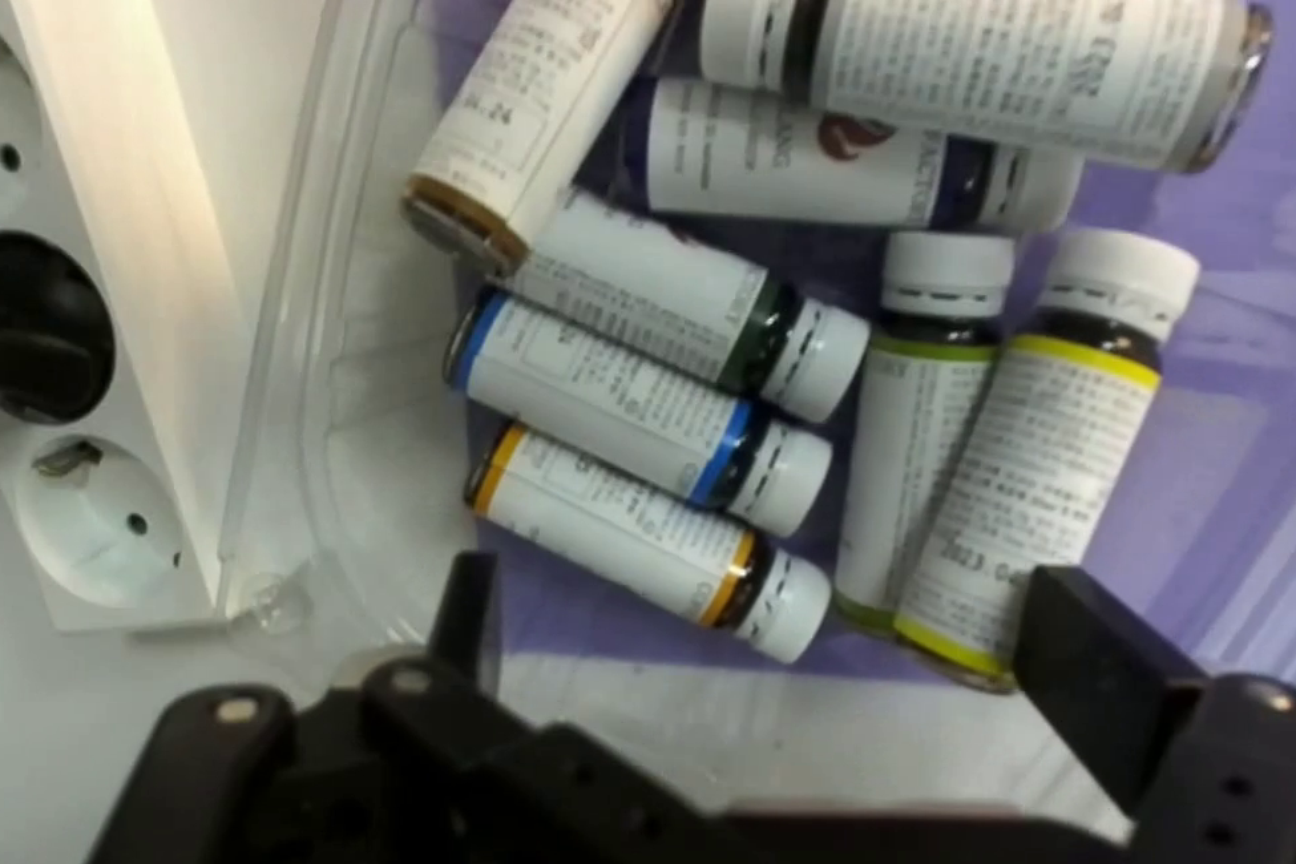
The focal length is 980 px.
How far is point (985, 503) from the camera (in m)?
0.16
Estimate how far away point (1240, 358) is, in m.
0.18
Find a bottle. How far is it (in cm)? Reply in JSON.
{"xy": [1077, 374], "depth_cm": 15.8}
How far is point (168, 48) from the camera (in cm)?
21.1
